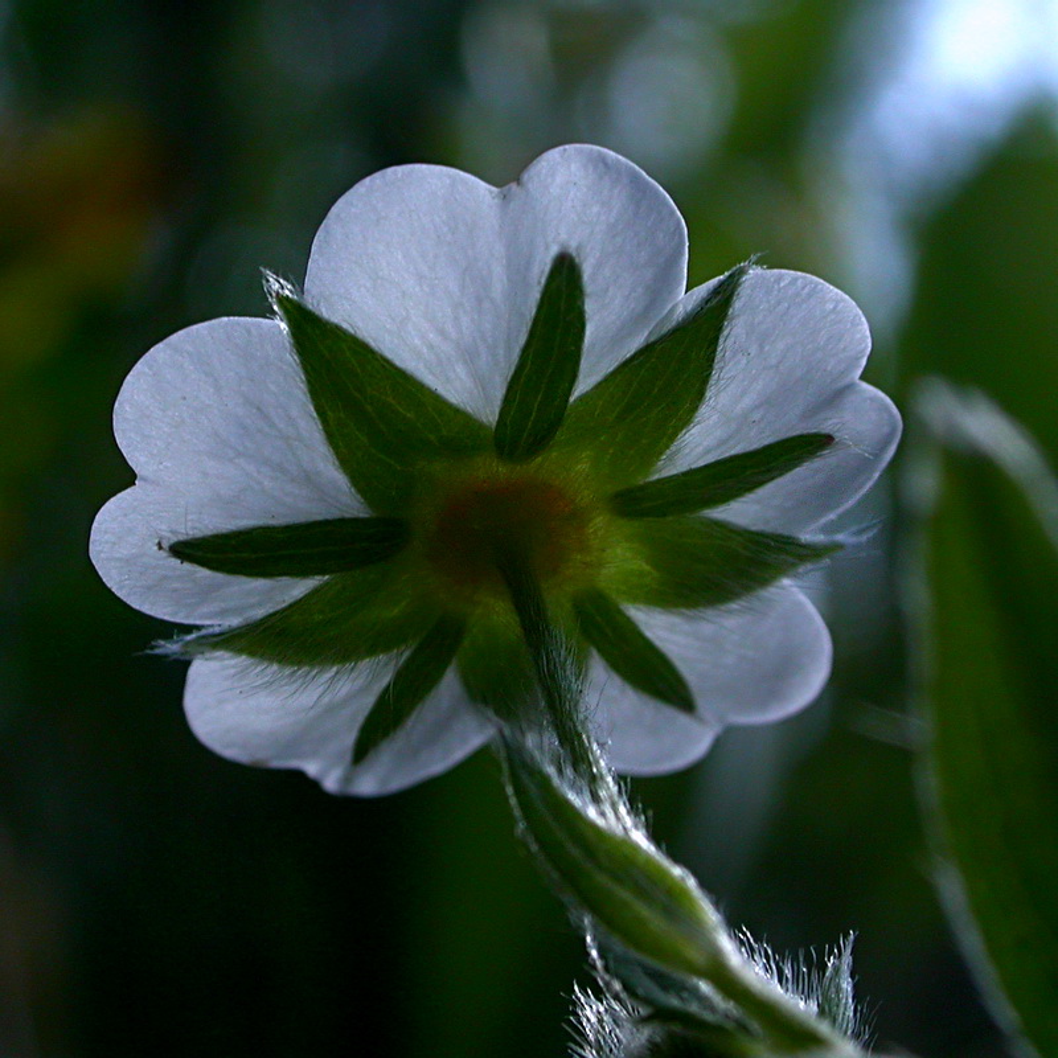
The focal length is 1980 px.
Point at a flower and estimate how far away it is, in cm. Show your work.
Location: (495, 476)
Opposite edges: (91, 556), (885, 397)
Span in pixels = √((885 − 91)² + (556 − 397)²) = 810 px
True span ≈ 2.1 cm
Depth = focal length × true span / span in pixels = 1980 × 2.1 / 810 = 5.1 cm
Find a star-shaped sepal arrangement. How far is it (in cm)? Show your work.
Location: (508, 516)
Opposite edges: (175, 648), (831, 437)
Span in pixels = √((831 − 175)² + (648 − 437)²) = 689 px
True span ≈ 1.9 cm
Depth = focal length × true span / span in pixels = 1980 × 1.9 / 689 = 5.5 cm
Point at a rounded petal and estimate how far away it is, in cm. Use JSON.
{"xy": [496, 265], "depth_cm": 5.0}
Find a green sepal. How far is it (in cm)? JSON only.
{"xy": [331, 623], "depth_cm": 5.3}
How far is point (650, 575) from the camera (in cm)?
5.5
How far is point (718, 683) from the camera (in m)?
0.057
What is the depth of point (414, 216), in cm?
4.9
